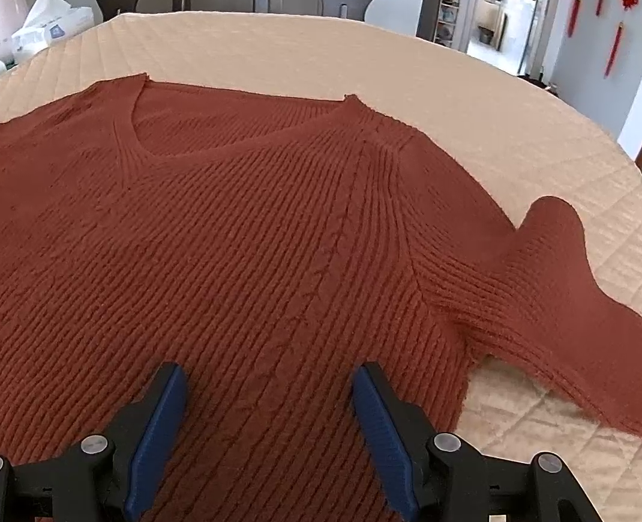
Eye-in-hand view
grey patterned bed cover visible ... 0.
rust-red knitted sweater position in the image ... (210, 248)
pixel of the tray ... Tray not visible.
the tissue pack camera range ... 42.0 cm.
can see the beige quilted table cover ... 1.
